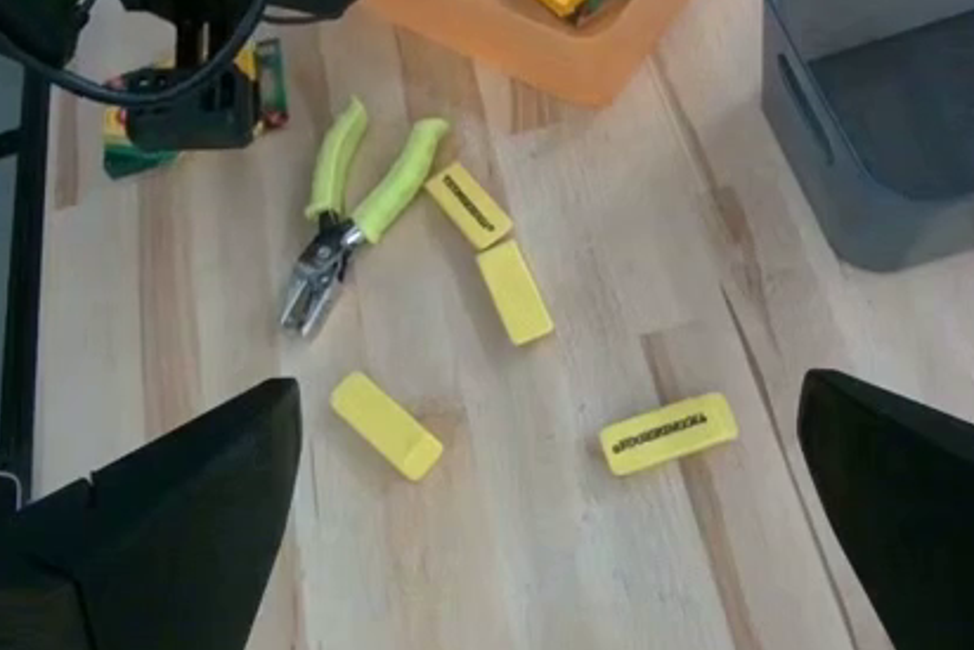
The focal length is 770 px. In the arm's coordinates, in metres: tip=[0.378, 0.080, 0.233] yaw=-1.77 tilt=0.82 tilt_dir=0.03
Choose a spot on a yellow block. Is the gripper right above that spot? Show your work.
Yellow block: at (691, 424)
Spot straight below the gripper: (662, 567)
Error right in the picture: about 0.017 m
Error up in the picture: about 0.058 m
Picture right, in the arm's axes = (cos(yaw), sin(yaw)) = (cos(-1.77), sin(-1.77)) = (-0.198, -0.980)
Picture up, in the arm's axes = (-sin(yaw), cos(yaw)) = (0.980, -0.198)
Move = error right * picture right + error up * picture up = 0.017 * (-0.198, -0.980) + 0.058 * (0.980, -0.198) = (0.053, -0.028) m
New position = tip + move = (0.378, 0.080) + (0.053, -0.028) = (0.431, 0.052) m
Length of the move = sqrt(0.053^2 + (-0.028)^2) = 0.060 m
Lined up (within 0.02 m)? 0.060 >= 0.02, so no
